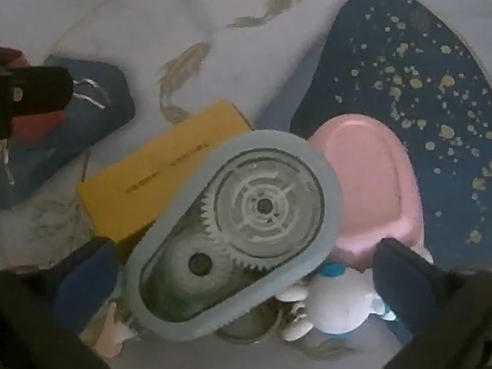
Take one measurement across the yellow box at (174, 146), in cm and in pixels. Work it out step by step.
Actual size ~ 6.7 cm
Edge pixels: (93, 226), (222, 100)
Apparent size = sqrt((222 - 93)**2 + (226 - 100)**2) = 180 px
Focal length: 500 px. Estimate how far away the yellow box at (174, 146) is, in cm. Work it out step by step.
Distance from the camera = focal length * actual size / apparent size = 500 * 6.7 / 180 = 18.6 cm
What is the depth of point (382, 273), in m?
0.121
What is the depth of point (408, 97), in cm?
21.8
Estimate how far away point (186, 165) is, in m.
0.175
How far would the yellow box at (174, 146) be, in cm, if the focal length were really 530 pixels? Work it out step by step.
Distance from the camera = focal length * actual size / apparent size = 530 * 6.7 / 180 = 19.7 cm
